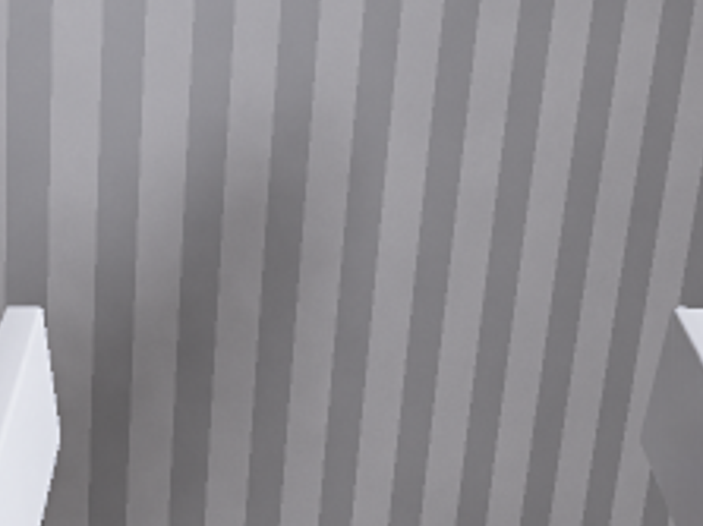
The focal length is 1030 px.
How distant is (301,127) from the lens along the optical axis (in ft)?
0.798

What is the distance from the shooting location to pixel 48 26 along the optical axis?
0.700ft

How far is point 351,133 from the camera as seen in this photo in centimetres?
24.9

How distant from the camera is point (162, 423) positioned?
0.845ft

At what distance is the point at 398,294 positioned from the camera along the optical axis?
26.9 cm

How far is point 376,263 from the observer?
26.4 centimetres

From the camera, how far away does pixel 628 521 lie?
32.5 cm
